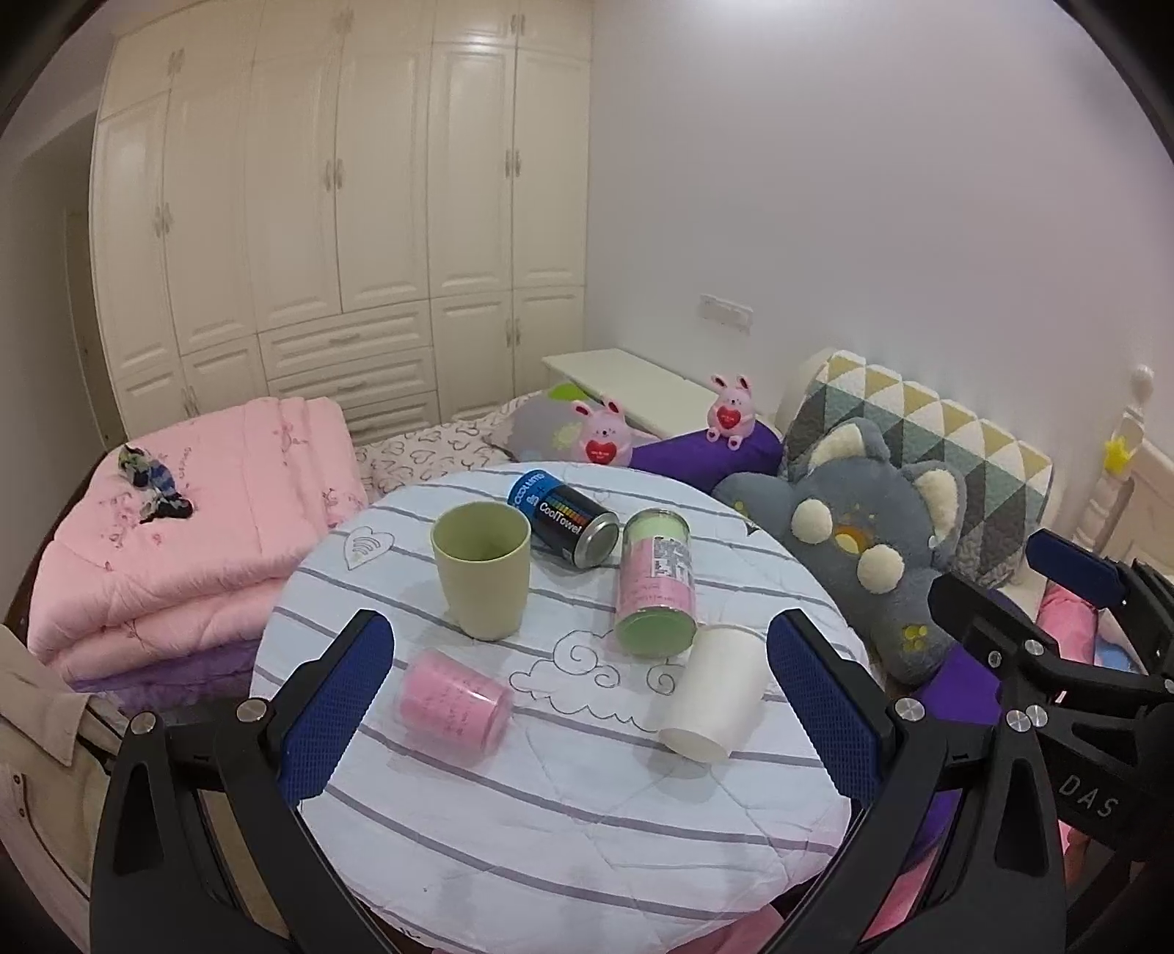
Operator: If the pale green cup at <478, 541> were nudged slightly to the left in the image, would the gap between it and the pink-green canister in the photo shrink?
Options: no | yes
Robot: no
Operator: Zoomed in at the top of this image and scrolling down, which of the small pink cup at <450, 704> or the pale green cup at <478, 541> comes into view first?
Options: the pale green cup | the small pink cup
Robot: the pale green cup
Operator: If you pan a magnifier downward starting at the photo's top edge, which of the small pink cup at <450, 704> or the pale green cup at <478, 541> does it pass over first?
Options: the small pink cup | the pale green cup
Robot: the pale green cup
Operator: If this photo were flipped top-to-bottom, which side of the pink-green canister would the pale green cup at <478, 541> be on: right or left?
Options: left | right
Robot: left
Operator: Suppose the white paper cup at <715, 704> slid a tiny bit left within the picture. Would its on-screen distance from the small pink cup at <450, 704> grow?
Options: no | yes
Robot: no
